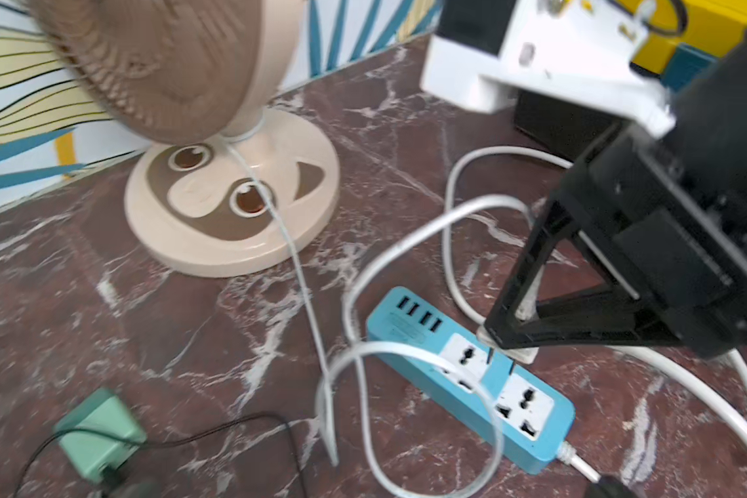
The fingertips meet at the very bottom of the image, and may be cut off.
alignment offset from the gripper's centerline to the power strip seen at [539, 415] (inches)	right by 4.7, then down by 5.9
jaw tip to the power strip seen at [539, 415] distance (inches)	9.9
